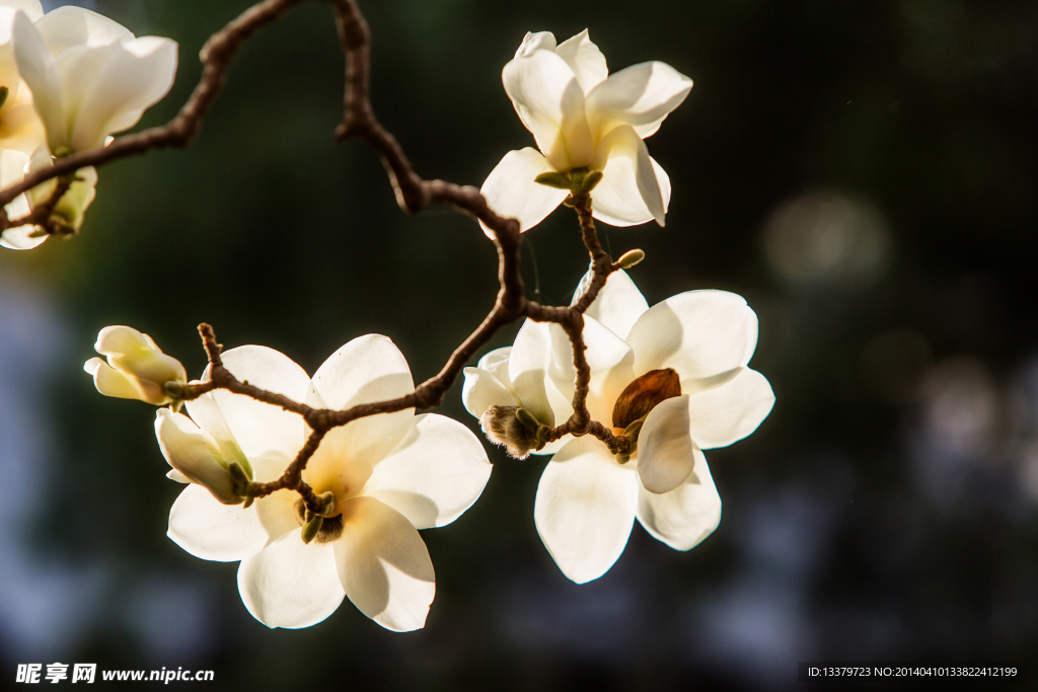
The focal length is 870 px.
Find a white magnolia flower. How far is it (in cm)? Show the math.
Location: (343, 466)
Edge pixels: (187, 550), (470, 432)
Size in the image = sqrt((470 - 187)^2 + (550 - 432)^2) = 307 px
Real size: about 12.0 cm
Depth = focal length * real size / size in the image = 870 * 12.0 / 307 = 34.0 cm
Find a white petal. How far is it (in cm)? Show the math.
Location: (586, 509)
Edge pixels: (582, 583), (588, 437)
Size in the image = sqrt((588 - 582)^2 + (583 - 437)^2) = 146 px
Real size: about 6.0 cm
Depth = focal length * real size / size in the image = 870 * 6.0 / 146 = 35.8 cm
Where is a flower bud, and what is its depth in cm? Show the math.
Location: (134, 368)
Edge pixels: (93, 347), (186, 383)
Size in the image = sqrt((186 - 93)^2 + (383 - 347)^2) = 100 px
Real size: about 3.4 cm
Depth = focal length * real size / size in the image = 870 * 3.4 / 100 = 29.6 cm
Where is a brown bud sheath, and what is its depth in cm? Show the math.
Location: (645, 395)
Edge pixels: (612, 419), (677, 374)
Size in the image = sqrt((677 - 612)^2 + (419 - 374)^2) = 79 px
Real size: about 3.2 cm
Depth = focal length * real size / size in the image = 870 * 3.2 / 79 = 35.2 cm
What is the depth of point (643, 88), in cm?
31.4
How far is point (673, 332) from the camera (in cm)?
35.6
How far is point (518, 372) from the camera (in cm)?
35.2
